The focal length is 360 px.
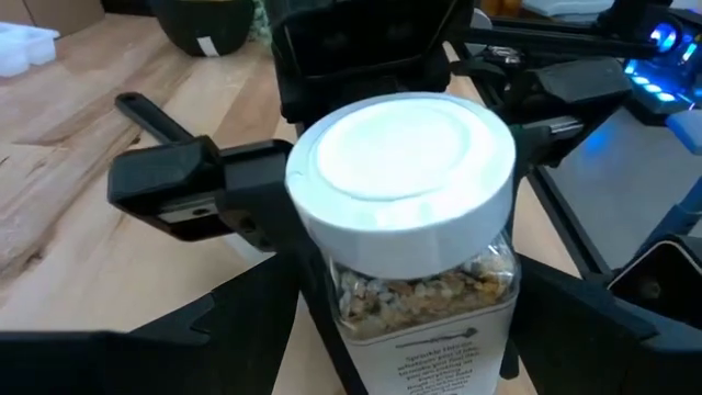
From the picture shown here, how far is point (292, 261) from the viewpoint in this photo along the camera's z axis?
95mm

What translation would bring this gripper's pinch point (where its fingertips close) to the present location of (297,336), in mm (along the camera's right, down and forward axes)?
(-34, 38, 41)

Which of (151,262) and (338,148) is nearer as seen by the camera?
(338,148)

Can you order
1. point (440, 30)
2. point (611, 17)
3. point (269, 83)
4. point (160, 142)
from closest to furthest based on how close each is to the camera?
1. point (440, 30)
2. point (160, 142)
3. point (269, 83)
4. point (611, 17)

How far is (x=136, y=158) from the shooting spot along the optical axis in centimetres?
11.8

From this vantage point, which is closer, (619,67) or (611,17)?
(619,67)

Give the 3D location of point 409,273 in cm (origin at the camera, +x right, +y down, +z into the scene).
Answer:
(1.0, 1.3, 6.3)

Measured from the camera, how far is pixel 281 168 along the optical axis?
0.386ft

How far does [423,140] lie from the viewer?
68 millimetres

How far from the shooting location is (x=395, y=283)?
0.071m

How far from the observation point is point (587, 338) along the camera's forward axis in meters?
0.064

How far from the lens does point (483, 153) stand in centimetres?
6.3

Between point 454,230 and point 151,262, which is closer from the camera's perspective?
point 454,230

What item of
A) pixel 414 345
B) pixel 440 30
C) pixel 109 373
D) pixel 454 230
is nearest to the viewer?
pixel 109 373

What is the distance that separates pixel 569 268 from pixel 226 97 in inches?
11.29

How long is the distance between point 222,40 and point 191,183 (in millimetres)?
305

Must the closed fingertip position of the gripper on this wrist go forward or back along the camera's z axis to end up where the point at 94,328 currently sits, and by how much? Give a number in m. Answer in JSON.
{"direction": "forward", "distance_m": 0.038}

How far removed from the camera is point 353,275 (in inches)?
2.88

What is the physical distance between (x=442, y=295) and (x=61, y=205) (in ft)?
0.731

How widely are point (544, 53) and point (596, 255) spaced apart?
0.377 metres

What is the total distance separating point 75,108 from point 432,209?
0.331m

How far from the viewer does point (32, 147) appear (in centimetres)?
23.6

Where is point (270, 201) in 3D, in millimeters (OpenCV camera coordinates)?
(-26, 0, 111)

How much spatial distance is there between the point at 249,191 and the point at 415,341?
0.066 meters

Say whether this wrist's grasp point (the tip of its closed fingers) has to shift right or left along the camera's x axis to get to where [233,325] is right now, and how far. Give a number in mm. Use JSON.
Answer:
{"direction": "left", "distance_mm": 32}

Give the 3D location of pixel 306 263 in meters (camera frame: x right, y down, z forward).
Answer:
(-0.015, 0.020, 0.115)

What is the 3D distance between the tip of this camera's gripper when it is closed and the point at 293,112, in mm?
60
